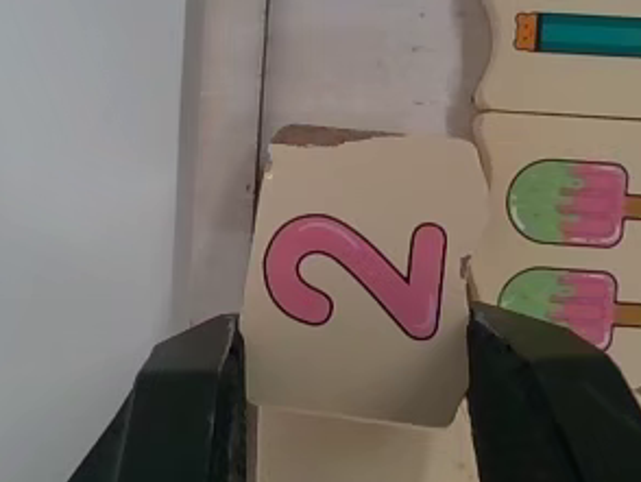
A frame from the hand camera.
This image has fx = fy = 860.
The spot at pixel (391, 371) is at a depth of 9.5 cm.
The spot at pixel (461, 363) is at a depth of 9.6 cm.
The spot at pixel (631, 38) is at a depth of 11.1 cm.
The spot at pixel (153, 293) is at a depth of 11.5 cm.
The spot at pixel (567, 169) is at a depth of 11.2 cm.
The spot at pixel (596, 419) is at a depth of 7.3 cm.
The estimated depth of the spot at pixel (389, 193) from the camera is 9.8 cm.
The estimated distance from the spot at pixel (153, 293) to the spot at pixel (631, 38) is 7.0 cm.
